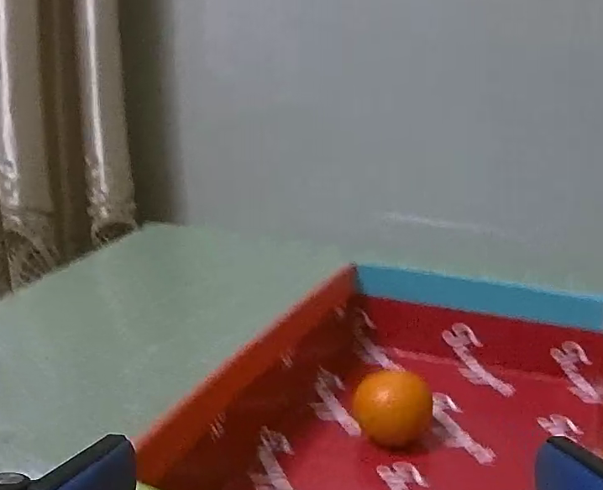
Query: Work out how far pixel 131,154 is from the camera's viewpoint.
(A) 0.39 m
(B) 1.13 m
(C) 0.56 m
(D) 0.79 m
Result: D
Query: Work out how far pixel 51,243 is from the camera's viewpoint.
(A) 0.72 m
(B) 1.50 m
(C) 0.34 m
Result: A
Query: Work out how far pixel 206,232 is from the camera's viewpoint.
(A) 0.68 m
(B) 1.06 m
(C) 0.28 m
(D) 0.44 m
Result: A
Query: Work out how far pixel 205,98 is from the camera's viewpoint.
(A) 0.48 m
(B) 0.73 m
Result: B
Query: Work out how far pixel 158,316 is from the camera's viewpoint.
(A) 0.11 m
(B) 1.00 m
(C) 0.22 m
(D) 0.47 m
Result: D
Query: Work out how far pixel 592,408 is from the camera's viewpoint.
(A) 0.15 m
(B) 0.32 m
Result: B
